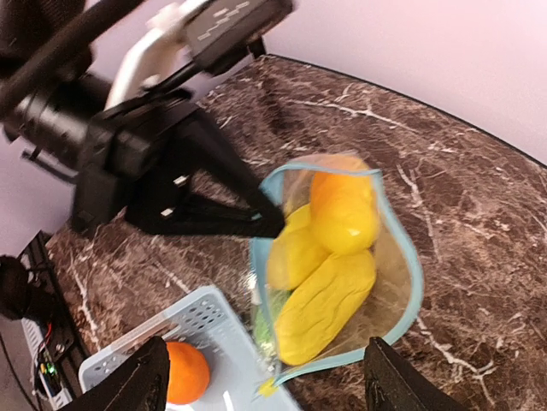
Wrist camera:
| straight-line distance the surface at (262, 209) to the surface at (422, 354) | 27 centimeters |
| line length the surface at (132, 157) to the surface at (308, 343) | 18 centimeters |
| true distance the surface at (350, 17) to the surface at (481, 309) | 55 centimeters |
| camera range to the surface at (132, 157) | 11 centimeters |
